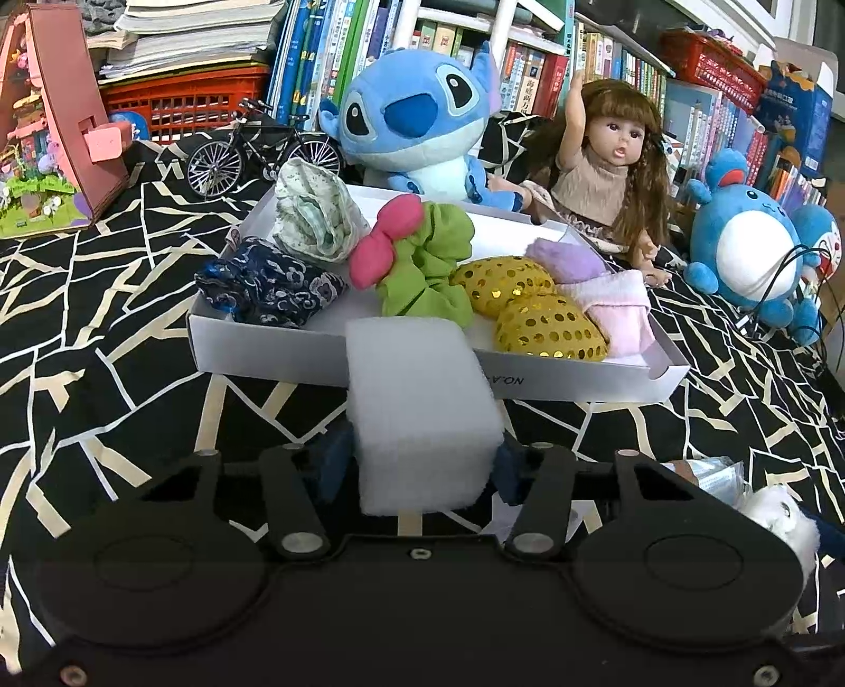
Relative to the white box at 300,356, is the doll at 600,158 up or down in the image? -> up
Measured from the camera, is the dark blue cloth at 259,285 closer or farther than the doll? -> closer
Which way along the image's horizontal axis does the doll need to go to meet the blue Stitch plush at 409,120? Reply with left or right. -> left
Looking at the model bicycle, would the dark blue cloth at 259,285 have to come closer to the camera or go farther from it to end up there? -> farther
